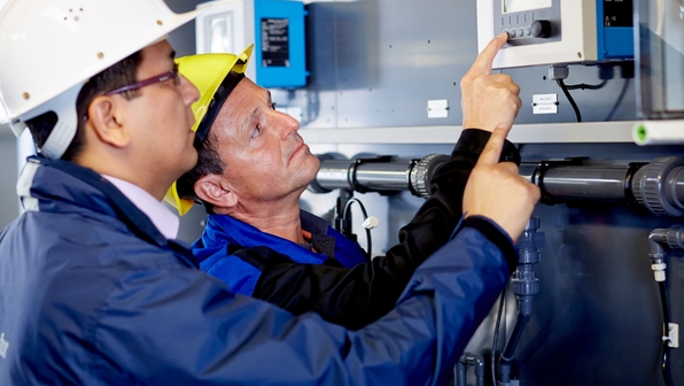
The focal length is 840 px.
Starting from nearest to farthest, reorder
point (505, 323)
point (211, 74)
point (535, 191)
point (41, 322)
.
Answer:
point (41, 322), point (535, 191), point (211, 74), point (505, 323)

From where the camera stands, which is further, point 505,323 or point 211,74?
point 505,323

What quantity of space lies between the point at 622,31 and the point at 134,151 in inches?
35.1

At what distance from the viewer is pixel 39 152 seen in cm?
114

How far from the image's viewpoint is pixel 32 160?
1095 millimetres

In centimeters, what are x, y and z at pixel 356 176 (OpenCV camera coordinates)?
(4, -4, 208)

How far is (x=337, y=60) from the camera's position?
2276mm

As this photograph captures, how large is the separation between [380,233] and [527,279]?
61 centimetres

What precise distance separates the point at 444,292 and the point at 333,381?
0.18 metres

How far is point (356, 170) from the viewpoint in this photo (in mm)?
2085

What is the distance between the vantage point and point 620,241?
1586mm

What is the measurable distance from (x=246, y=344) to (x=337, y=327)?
0.39 feet

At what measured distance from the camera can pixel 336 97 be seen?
2.29 m

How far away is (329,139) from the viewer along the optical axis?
2192mm

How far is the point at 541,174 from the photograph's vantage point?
5.18 ft

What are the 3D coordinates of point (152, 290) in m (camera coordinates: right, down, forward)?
(-0.22, 0.11, 0.95)

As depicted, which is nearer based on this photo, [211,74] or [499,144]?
[499,144]

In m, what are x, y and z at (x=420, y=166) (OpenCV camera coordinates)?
(0.17, -0.06, 1.85)

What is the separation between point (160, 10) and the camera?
1146 millimetres

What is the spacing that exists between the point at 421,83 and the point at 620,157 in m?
0.59

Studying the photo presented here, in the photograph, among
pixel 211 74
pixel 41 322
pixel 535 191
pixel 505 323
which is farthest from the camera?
pixel 505 323

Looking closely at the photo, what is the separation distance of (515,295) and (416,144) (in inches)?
19.8

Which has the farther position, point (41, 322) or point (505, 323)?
point (505, 323)
